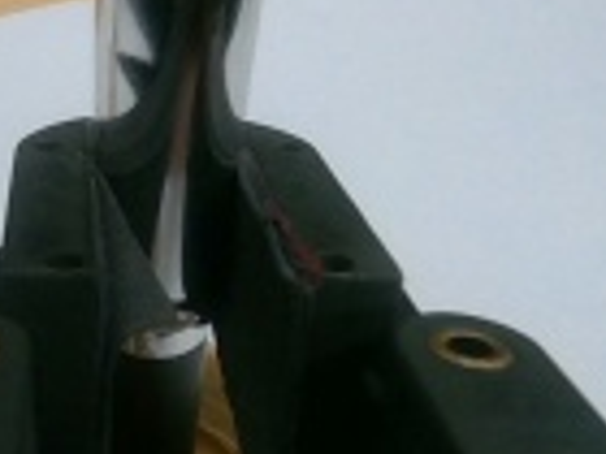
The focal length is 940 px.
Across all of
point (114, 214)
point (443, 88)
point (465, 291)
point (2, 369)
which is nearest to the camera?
point (2, 369)

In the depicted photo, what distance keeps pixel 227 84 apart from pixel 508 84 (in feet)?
0.910

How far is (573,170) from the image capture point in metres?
0.327

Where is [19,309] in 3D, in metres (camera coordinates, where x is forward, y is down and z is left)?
(0.074, 0.007, 0.023)

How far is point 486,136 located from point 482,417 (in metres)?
0.266

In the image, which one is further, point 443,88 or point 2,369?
point 443,88

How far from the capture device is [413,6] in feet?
1.233

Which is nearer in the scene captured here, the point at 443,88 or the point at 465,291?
the point at 465,291

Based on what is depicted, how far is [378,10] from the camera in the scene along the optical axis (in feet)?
1.205

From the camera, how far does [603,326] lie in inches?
11.10

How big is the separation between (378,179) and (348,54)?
63 millimetres

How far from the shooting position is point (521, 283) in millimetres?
286

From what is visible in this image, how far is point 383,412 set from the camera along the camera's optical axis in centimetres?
7.9

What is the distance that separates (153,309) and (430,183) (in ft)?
0.742

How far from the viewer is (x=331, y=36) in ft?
1.143

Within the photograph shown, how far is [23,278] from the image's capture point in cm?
7.4

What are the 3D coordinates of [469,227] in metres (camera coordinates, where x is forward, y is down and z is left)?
(0.297, -0.001, -0.047)

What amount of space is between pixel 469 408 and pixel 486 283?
21.6 cm

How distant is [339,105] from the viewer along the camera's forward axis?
0.322 meters

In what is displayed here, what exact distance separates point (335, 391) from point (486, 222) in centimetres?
22.4

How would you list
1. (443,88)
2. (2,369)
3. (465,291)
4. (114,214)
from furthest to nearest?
(443,88) → (465,291) → (114,214) → (2,369)

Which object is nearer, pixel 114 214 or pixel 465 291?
pixel 114 214

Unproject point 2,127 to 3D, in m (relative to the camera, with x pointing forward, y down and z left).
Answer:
(0.275, -0.030, 0.091)
